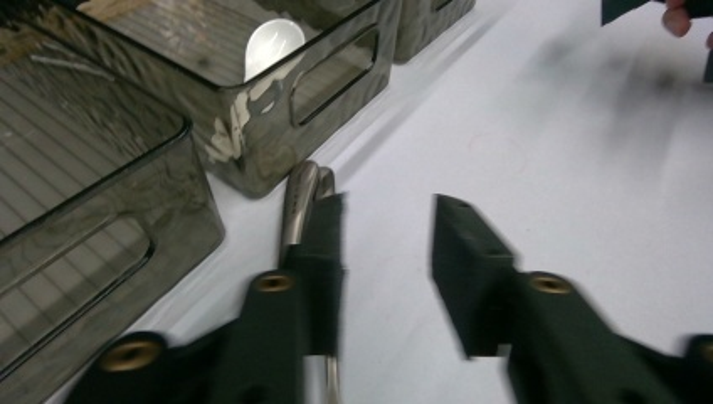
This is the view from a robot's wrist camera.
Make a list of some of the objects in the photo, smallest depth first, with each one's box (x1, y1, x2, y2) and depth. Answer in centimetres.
clear gray plastic bin: [0, 27, 224, 404], 12.2 cm
silver metal utensil: [279, 160, 341, 404], 21.5 cm
white plastic spoon: [244, 19, 306, 82], 27.8 cm
clear gray plastic bin: [24, 0, 400, 197], 29.2 cm

